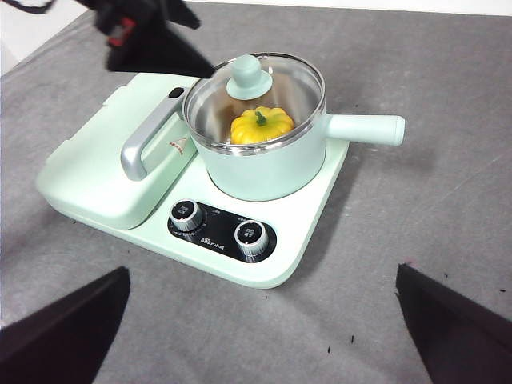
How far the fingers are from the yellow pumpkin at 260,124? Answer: 31.8 cm.
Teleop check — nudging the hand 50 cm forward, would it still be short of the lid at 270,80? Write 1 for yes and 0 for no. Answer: 0
